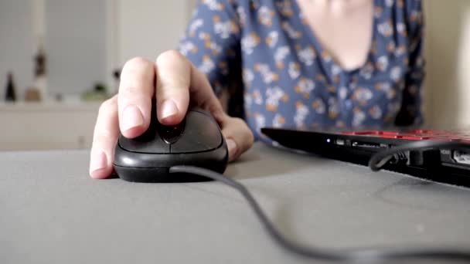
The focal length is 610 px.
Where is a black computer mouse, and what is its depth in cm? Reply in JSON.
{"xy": [172, 150], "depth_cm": 32.9}
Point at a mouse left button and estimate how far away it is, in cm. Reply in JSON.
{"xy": [145, 143], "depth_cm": 33.4}
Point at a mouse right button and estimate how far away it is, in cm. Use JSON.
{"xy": [198, 134], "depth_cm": 34.3}
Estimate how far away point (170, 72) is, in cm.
39.3
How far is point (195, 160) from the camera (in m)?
0.331
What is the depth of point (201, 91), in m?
0.455
